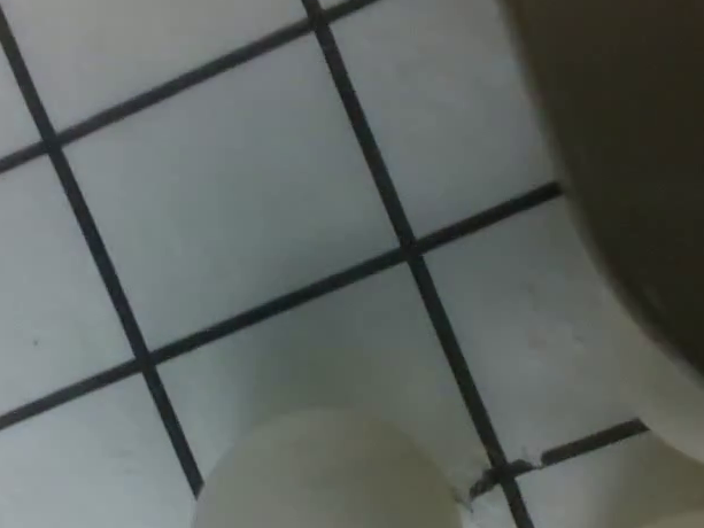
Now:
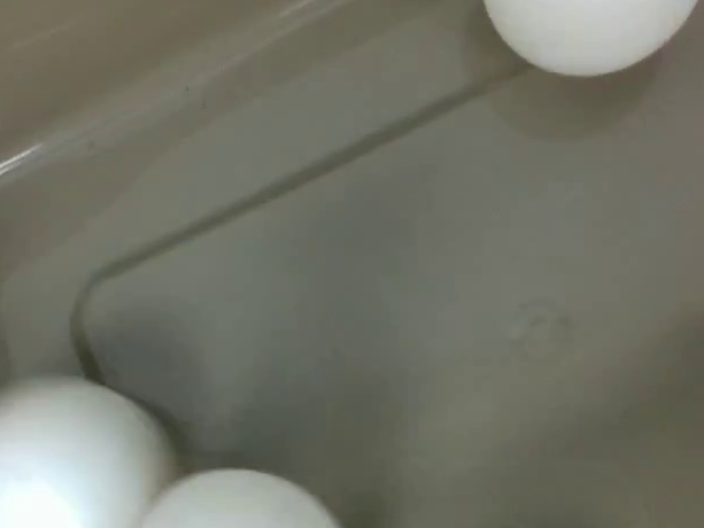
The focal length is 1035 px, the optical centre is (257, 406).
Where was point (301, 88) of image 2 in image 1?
out of view
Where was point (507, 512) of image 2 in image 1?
out of view
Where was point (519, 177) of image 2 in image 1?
out of view
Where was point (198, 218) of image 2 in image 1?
out of view
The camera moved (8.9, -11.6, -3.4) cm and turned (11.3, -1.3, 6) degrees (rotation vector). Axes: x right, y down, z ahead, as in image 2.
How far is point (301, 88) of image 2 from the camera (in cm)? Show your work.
In image 1: out of view, so can't triangulate
Depth ≈ 20.7 cm
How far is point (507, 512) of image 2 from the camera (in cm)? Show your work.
In image 1: out of view, so can't triangulate
Depth ≈ 19.4 cm
